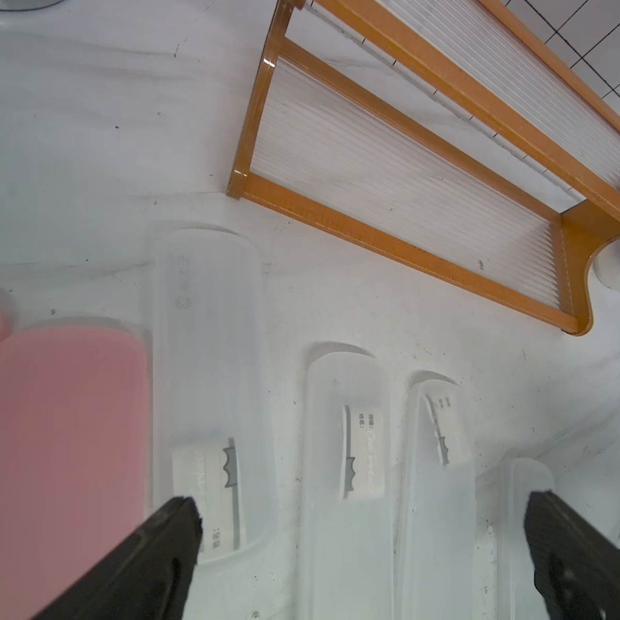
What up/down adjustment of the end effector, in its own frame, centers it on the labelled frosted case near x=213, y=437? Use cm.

9.6 cm down

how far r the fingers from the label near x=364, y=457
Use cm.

21.5 cm

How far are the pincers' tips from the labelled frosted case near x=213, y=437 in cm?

17.9 cm

